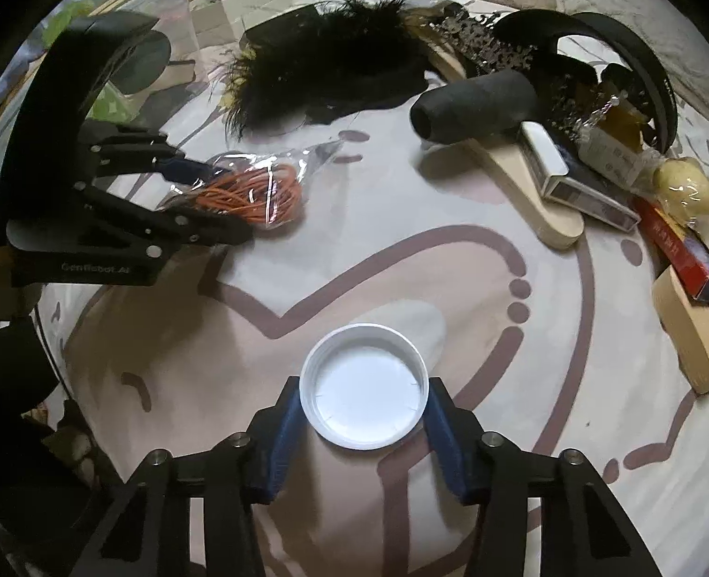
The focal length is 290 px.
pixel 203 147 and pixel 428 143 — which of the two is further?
pixel 203 147

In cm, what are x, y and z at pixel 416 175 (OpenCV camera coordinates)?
(3.7, -7.0, 16.8)

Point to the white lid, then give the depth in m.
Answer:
(364, 385), 0.119 m

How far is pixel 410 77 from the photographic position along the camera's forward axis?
7.78 inches

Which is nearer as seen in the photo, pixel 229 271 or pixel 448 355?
pixel 448 355

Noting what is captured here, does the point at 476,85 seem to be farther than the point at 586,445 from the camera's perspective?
Yes

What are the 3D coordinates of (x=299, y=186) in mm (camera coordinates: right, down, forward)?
(-34, -64, 173)

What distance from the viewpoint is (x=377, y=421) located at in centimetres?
11.1

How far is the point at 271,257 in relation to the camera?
0.16 meters

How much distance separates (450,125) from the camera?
136mm

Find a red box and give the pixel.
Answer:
(682, 250)

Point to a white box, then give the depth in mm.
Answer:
[551,166], 122 mm

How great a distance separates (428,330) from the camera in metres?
0.13

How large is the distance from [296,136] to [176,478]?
22.5 centimetres

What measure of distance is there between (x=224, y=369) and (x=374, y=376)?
7.7 centimetres

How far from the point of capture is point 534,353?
0.12m

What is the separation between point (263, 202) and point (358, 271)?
0.07 meters

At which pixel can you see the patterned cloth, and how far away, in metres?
(457,278), 0.137 metres

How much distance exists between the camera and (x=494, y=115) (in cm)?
13.6

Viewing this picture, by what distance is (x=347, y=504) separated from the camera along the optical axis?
3.96 inches

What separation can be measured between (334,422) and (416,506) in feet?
0.17
